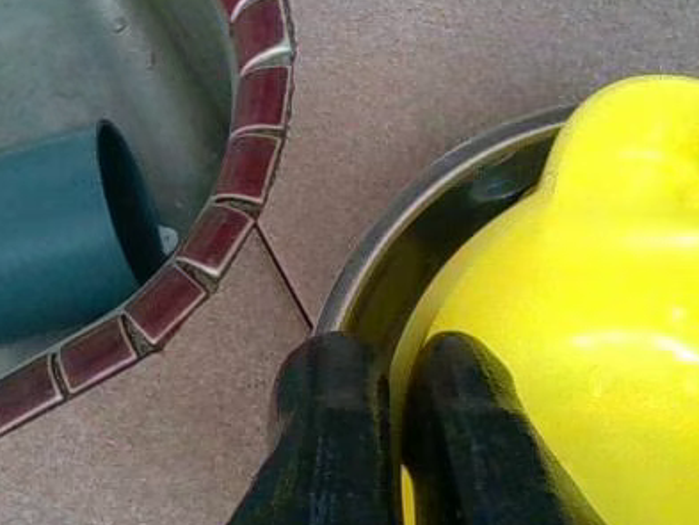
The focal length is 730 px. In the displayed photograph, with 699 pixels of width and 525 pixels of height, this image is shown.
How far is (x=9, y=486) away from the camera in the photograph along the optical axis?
0.500 feet

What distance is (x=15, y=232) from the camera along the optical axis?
0.822 ft

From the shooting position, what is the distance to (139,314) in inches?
6.72

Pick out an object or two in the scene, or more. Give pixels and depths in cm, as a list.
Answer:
- teal cup (9, 232): 25.1 cm

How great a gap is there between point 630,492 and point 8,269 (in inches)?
8.53

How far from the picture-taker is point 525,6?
18.1 centimetres

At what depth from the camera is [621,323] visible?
0.145 metres

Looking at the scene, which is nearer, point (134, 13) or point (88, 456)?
point (88, 456)

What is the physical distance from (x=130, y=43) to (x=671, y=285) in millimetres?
281

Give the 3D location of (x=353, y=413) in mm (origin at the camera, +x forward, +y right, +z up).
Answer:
(76, 0, -16)

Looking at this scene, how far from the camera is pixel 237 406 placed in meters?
0.156

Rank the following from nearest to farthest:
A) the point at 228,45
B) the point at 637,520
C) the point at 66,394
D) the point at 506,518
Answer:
the point at 506,518
the point at 637,520
the point at 66,394
the point at 228,45

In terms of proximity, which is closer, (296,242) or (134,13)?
(296,242)

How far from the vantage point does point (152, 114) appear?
0.337m

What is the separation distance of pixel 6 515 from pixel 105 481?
0.023 m

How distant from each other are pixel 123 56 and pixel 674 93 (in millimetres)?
279

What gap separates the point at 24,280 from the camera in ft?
0.845

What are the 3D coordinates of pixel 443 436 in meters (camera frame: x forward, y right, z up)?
(0.073, 0.010, -0.018)
